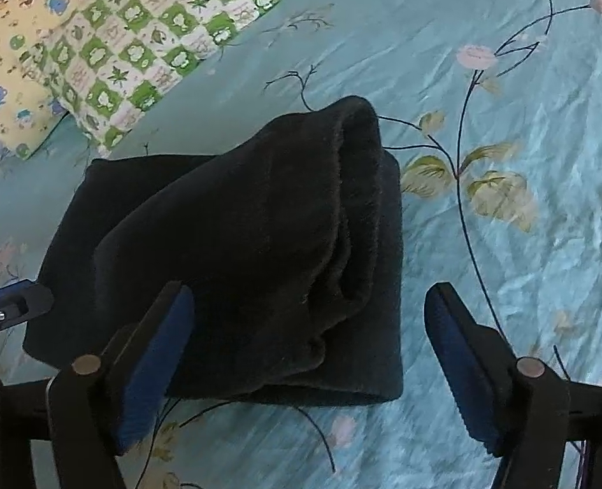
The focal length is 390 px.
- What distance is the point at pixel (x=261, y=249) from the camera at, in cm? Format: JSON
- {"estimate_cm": 15.7}
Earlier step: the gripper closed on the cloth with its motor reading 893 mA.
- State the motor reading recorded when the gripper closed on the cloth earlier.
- 893 mA
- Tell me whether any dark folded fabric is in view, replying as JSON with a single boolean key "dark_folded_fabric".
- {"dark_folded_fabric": true}
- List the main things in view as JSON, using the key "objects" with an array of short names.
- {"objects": ["black folded cloth", "blue floral sheet", "green and white checked patterned fabric", "yellow patterned fabric", "gripper fingers"]}
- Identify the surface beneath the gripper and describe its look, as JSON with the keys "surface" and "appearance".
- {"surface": "bedsheet", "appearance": "light blue with a floral and branch print"}
